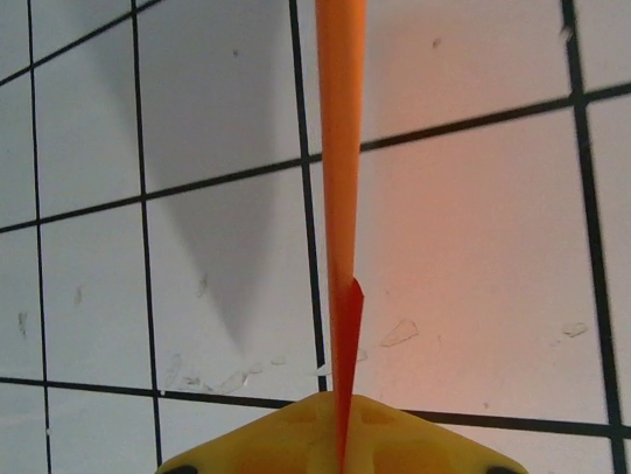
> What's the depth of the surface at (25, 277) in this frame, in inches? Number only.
11.8
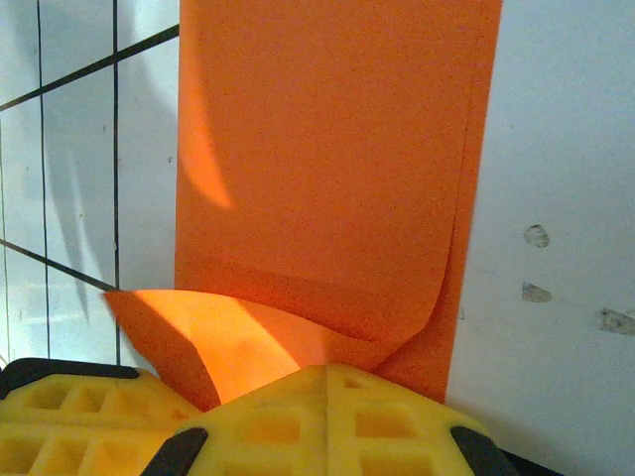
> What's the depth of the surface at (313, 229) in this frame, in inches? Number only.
3.8
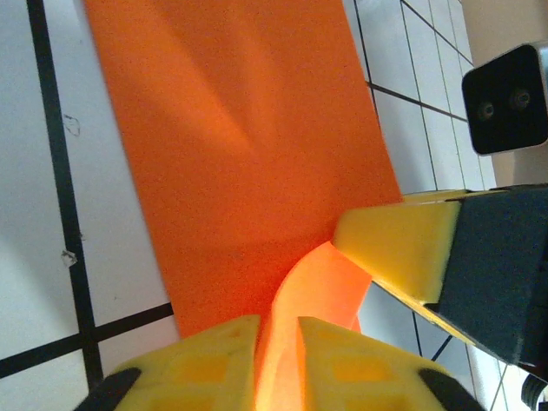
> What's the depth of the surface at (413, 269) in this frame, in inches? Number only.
4.3
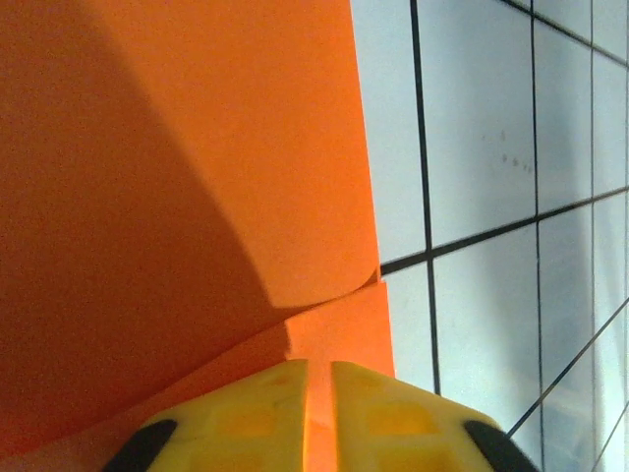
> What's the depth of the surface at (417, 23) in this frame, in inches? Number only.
5.0
